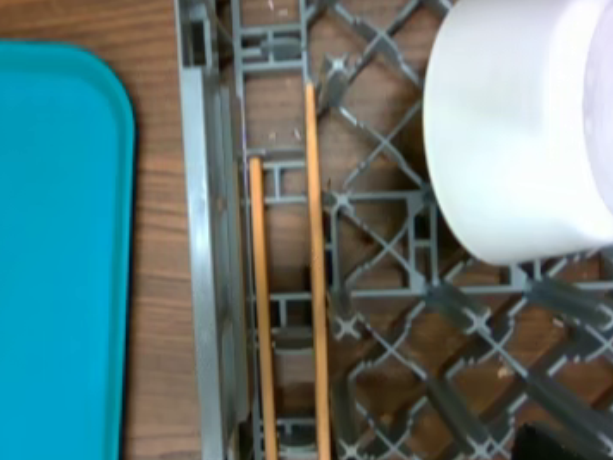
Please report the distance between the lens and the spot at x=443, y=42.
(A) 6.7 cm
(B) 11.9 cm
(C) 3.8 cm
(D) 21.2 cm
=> (D) 21.2 cm
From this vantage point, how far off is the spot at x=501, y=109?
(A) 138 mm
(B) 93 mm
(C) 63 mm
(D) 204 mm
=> (D) 204 mm
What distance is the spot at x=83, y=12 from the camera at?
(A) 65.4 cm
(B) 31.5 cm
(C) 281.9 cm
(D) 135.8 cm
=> (B) 31.5 cm
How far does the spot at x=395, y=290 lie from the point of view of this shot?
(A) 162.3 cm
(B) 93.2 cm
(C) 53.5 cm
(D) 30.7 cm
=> (D) 30.7 cm
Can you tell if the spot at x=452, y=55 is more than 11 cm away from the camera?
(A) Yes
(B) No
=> (A) Yes
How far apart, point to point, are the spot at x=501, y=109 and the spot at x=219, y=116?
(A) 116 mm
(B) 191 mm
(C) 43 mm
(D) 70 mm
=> (A) 116 mm
